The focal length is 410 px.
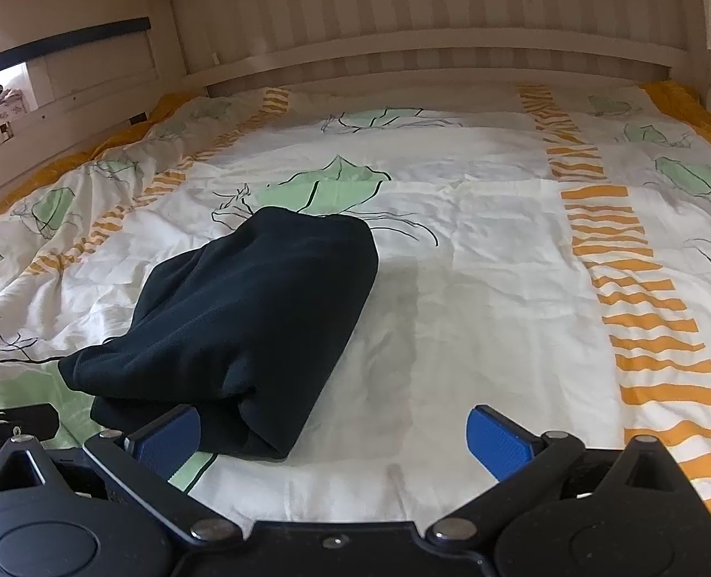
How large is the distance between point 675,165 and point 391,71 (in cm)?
99.3

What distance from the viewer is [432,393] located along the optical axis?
0.28 meters

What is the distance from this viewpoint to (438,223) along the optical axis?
49.8 centimetres

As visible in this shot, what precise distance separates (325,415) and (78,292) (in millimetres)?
439

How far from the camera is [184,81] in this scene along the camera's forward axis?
4.745ft

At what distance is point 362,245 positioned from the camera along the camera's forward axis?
0.37m

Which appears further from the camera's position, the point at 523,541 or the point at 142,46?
the point at 142,46

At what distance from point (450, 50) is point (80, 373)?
1369 mm

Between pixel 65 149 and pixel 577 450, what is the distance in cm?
140.4

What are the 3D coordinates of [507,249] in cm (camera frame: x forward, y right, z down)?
(42.9, 16.7, -4.4)

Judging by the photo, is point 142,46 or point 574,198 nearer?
point 574,198

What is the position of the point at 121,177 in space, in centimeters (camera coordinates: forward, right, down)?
(88.3, -57.8, -28.6)

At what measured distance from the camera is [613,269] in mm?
365

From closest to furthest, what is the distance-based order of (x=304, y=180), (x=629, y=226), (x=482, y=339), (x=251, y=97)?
(x=482, y=339), (x=629, y=226), (x=304, y=180), (x=251, y=97)

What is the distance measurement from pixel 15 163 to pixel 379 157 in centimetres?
101.5

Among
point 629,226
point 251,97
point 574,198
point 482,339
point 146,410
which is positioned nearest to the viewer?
point 146,410

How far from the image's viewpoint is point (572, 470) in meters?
0.07

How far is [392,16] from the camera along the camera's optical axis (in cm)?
117.1

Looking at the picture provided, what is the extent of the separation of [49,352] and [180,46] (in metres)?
1.58

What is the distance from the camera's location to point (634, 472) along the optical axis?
6.7cm

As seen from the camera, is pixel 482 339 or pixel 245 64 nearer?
pixel 482 339

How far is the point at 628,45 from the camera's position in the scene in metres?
0.92

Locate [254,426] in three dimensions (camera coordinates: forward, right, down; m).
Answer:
(0.226, -0.059, 0.080)
